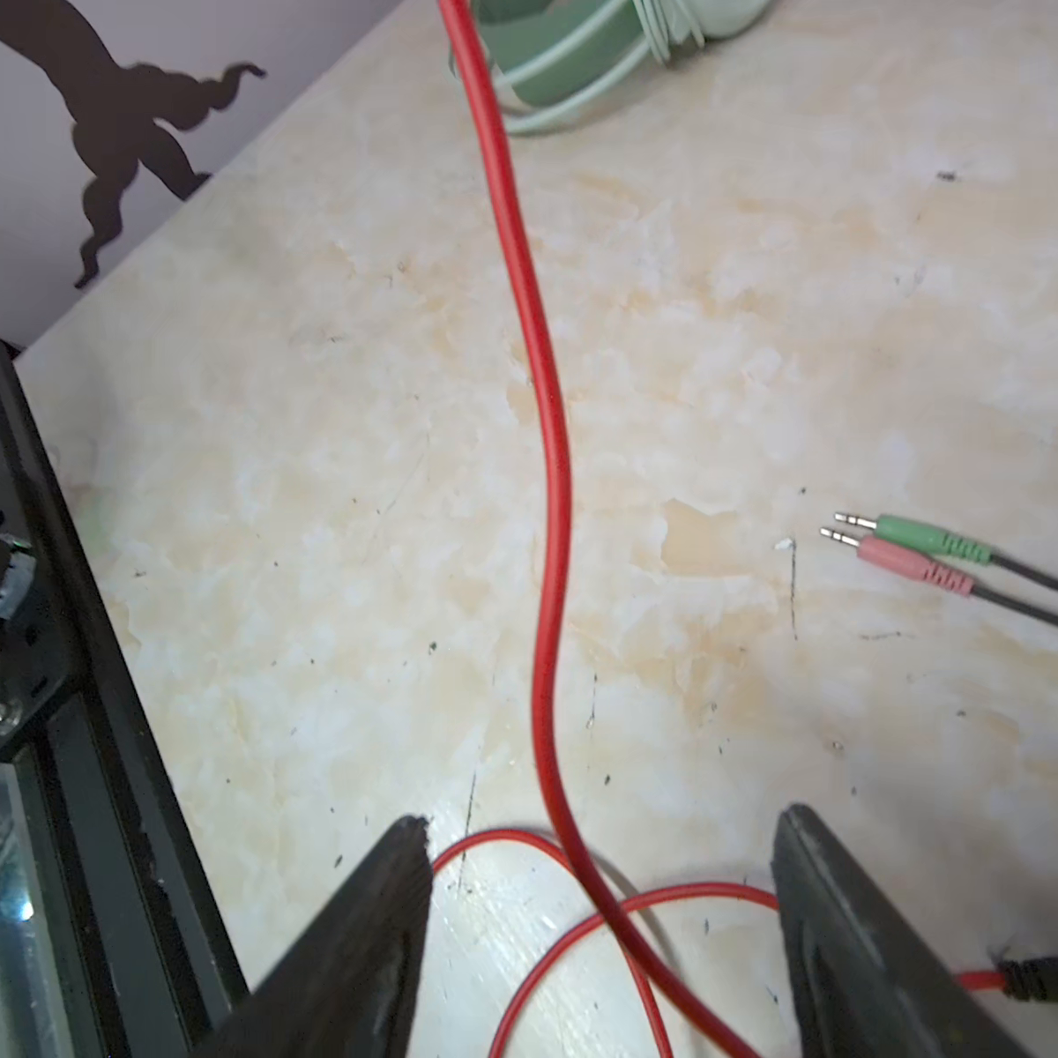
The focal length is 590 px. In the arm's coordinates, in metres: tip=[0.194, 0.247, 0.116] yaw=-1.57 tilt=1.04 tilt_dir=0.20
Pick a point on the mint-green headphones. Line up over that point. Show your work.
Mint-green headphones: pixel (562, 53)
Where the gripper would land: (704, 859)
Gap right in the picture ≈ -0.031 m
Gap up in the picture ≈ 0.361 m
Picture right, in the arm's axes = (cos(yaw), sin(yaw)) = (cos(-1.57), sin(-1.57)) = (0.001, -1.000)
Picture up, in the arm's axes = (-sin(yaw), cos(yaw)) = (1.000, 0.001)
Move = gap right × picture right + gap up × picture up = -0.031 × (0.001, -1.000) + 0.361 × (1.000, 0.001) = (0.361, 0.031) m
Goal = tip + move = (0.194, 0.247) + (0.361, 0.031) = (0.555, 0.278) m
Length of the move = √(0.361² + 0.031²) = 0.362 m
Lined up to begin with (within 0.02 m)? 0.362 ≥ 0.02, so no
